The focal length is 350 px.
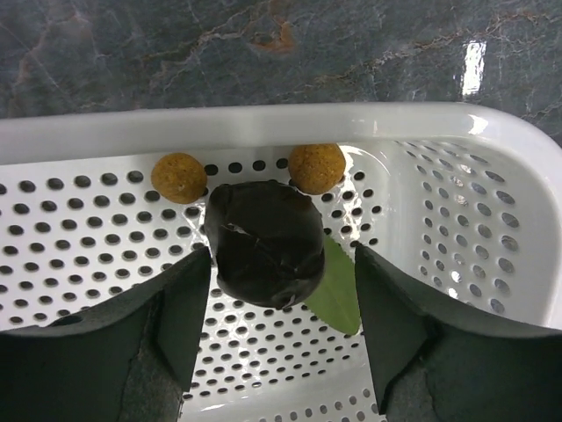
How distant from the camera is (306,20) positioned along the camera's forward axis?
0.504 ft

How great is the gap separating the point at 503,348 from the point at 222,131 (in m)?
0.069

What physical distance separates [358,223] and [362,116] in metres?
0.119

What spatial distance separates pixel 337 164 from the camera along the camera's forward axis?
0.156m

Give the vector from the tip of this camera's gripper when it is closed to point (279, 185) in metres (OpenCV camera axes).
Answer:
(-0.001, -0.030, 0.005)

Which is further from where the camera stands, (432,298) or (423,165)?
(423,165)

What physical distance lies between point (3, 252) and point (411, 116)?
0.636 feet

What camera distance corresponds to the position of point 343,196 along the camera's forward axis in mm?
190

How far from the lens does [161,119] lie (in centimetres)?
7.8

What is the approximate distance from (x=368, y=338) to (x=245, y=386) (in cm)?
14.9

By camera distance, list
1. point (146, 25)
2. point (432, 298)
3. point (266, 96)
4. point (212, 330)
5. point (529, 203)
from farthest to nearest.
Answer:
point (212, 330), point (266, 96), point (146, 25), point (529, 203), point (432, 298)

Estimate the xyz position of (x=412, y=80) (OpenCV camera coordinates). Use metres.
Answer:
(0.064, -0.067, 0.174)

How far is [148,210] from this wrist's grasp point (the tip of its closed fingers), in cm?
7.4

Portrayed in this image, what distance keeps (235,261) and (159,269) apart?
78 mm

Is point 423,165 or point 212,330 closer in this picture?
point 423,165

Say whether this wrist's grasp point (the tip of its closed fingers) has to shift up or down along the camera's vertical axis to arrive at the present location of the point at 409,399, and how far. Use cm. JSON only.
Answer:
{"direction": "down", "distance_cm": 2.7}

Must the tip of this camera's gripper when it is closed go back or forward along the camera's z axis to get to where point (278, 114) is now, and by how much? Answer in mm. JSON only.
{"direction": "back", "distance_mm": 67}

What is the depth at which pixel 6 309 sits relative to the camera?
18.1 cm

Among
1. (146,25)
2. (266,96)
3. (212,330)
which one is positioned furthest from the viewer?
(212,330)

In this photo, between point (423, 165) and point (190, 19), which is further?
point (423, 165)

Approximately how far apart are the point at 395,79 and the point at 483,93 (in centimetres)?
5.3

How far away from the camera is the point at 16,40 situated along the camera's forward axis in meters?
0.136

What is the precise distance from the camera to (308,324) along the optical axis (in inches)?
8.92

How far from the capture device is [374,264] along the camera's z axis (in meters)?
0.119

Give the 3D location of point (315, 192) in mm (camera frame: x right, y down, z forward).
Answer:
(15, -10, 170)

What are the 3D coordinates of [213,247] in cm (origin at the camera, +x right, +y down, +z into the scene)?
(-2.9, 1.4, 13.9)

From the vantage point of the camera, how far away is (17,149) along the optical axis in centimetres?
7.4
